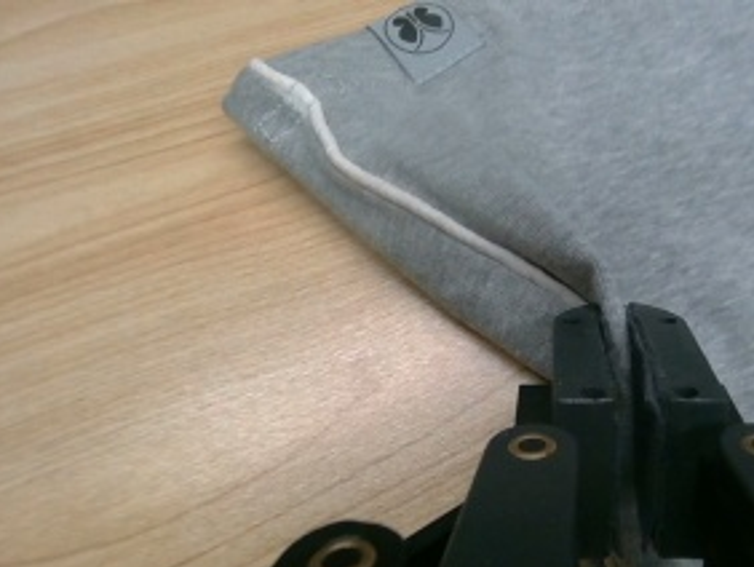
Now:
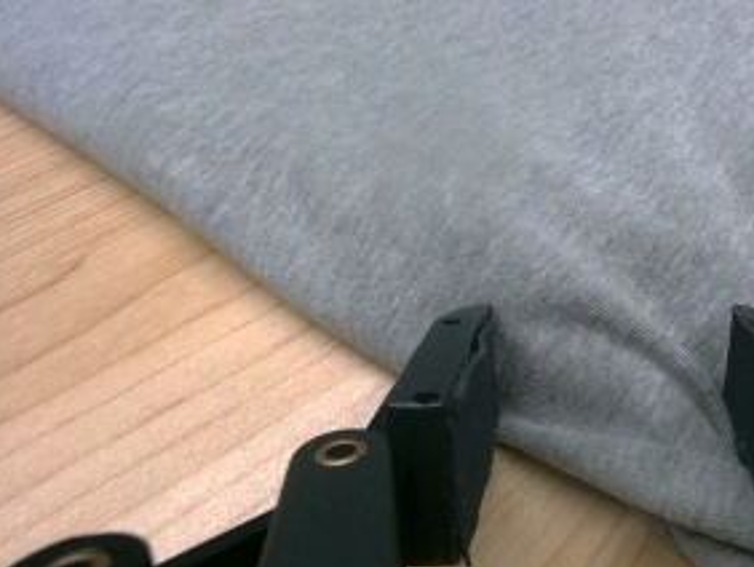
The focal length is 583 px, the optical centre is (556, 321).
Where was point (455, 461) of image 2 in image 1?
on the gripper
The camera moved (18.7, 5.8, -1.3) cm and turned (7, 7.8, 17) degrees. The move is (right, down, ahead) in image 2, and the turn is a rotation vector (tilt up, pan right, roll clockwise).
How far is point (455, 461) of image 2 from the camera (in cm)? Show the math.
Match in image 1: it moves with the camera, so can't triangulate
Estimated depth ≈ 6.9 cm
